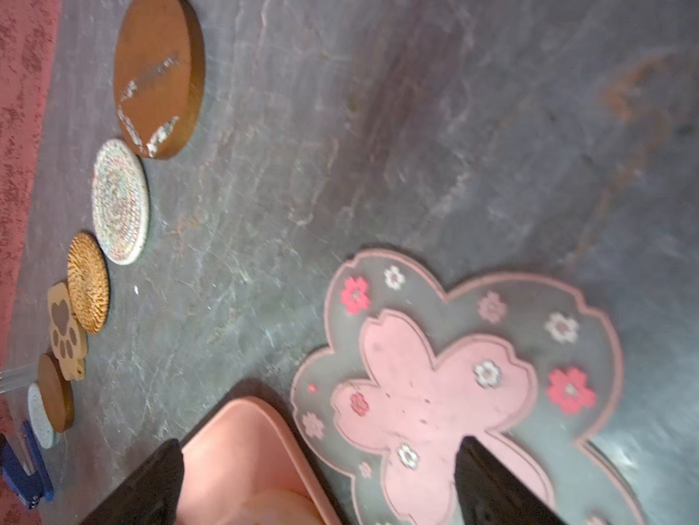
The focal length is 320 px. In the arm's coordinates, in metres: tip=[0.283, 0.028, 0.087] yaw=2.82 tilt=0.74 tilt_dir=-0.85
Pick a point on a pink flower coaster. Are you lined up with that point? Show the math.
Pink flower coaster: at (433, 394)
Spot straight below the gripper: (408, 373)
Error right in the image ≈ 0.012 m
Error up in the image ≈ -0.007 m
Image right, in the arm's axes = (cos(yaw), sin(yaw)) = (cos(2.82), sin(2.82)) = (-0.949, 0.316)
Image up, in the arm's axes = (-sin(yaw), cos(yaw)) = (-0.316, -0.949)
Move = error right × image right + error up × image up = 0.012 × (-0.949, 0.316) + (-0.007) × (-0.316, -0.949) = (-0.009, 0.010) m
Goal = tip + move = (0.283, 0.028) + (-0.009, 0.010) = (0.274, 0.038) m
Length of the move = √((-0.009)² + 0.010²) = 0.013 m
Lined up (within 0.02 m)? 0.013 < 0.02, so yes
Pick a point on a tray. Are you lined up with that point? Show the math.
Tray: at (230, 444)
Spot straight below the gripper: (408, 373)
Error right in the image ≈ -0.131 m
Error up in the image ≈ -0.083 m
Image right, in the arm's axes = (cos(yaw), sin(yaw)) = (cos(2.82), sin(2.82)) = (-0.949, 0.316)
Image up, in the arm's axes = (-sin(yaw), cos(yaw)) = (-0.316, -0.949)
Move = error right × image right + error up × image up = -0.131 × (-0.949, 0.316) + (-0.083) × (-0.316, -0.949) = (0.151, 0.037) m
Goal = tip + move = (0.283, 0.028) + (0.151, 0.037) = (0.434, 0.065) m
Length of the move = √(0.151² + 0.037²) = 0.155 m
Lined up (within 0.02 m)? 0.155 ≥ 0.02, so no
